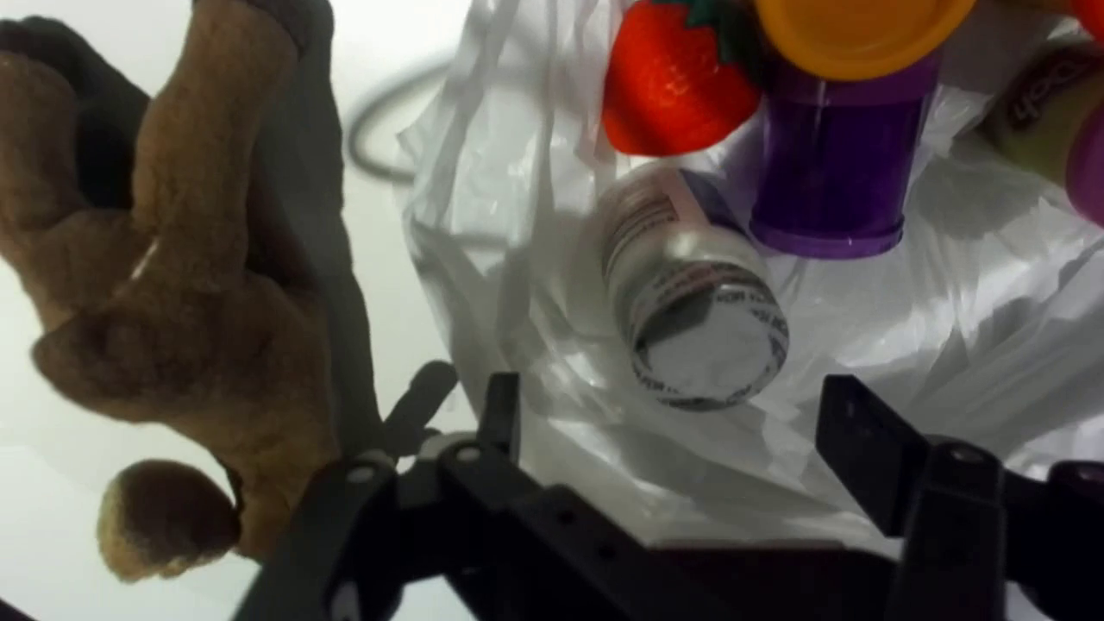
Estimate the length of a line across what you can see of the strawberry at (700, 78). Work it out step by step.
True size ~ 4.1 cm
Edge pixels: (605, 78), (759, 78)
Size in the image = 759 - 605 = 154 px
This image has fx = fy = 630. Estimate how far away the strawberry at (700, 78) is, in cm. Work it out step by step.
Distance from the camera = focal length * true size / size in the image = 630 * 4.1 / 154 = 16.8 cm
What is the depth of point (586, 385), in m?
0.193
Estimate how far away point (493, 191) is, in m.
0.167
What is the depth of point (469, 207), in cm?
16.8
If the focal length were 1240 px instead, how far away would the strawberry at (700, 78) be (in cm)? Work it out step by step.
Distance from the camera = focal length * true size / size in the image = 1240 * 4.1 / 154 = 33.0 cm
